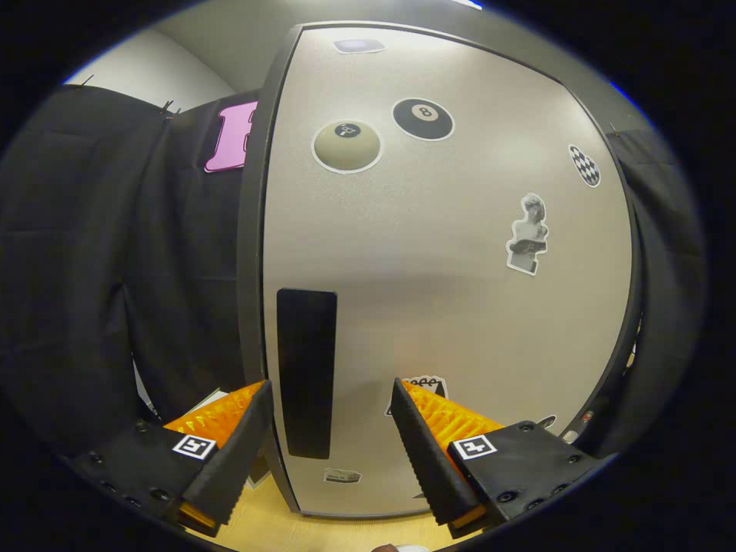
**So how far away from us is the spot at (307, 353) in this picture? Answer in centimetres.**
It's about 14.7 centimetres away.

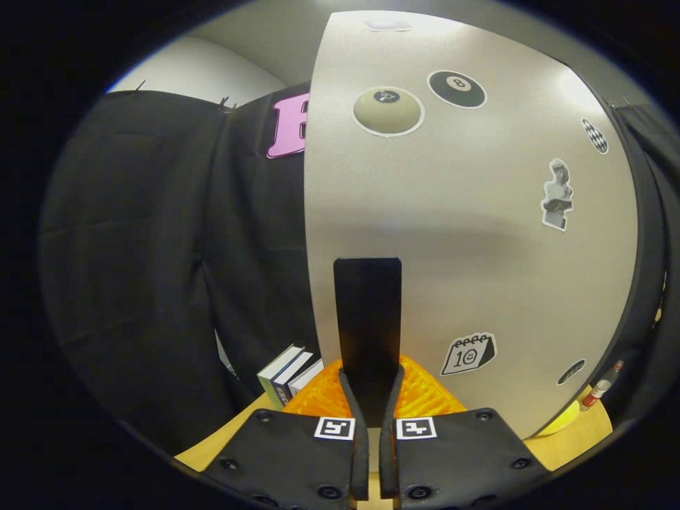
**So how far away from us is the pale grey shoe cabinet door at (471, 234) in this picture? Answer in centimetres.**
It's about 13.3 centimetres away.

